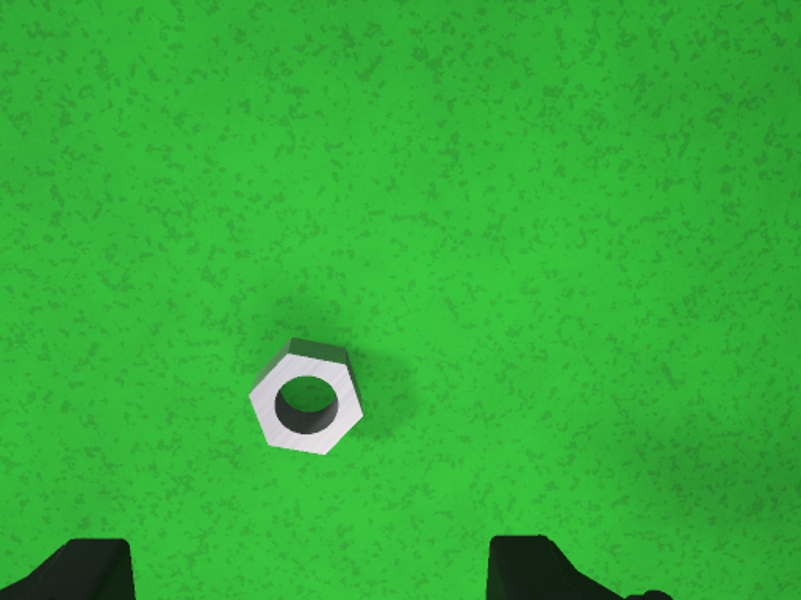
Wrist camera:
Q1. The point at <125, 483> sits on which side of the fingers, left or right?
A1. left

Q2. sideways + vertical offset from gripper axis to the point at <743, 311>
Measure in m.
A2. 0.15 right / 0.02 up

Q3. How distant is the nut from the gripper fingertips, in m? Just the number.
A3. 0.09

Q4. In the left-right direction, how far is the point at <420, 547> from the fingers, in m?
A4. 0.03 right

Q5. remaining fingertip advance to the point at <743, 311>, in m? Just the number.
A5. 0.11

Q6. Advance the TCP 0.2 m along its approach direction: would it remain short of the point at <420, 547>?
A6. no

